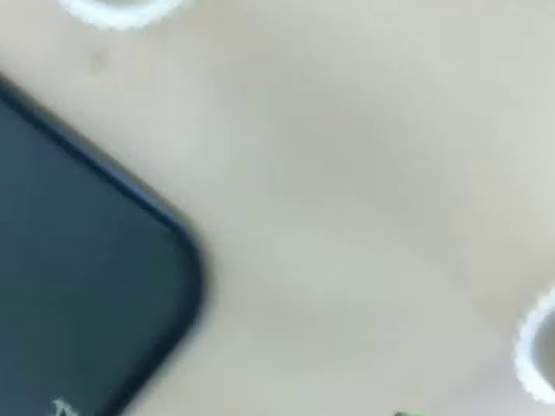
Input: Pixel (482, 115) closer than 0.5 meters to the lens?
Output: yes
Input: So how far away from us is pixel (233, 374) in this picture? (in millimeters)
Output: 371 millimeters
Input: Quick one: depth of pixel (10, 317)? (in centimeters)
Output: 35.6 centimeters
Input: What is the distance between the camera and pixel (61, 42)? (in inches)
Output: 13.3 inches
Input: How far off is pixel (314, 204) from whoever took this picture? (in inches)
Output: 14.0 inches
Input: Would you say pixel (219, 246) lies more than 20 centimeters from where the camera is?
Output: yes
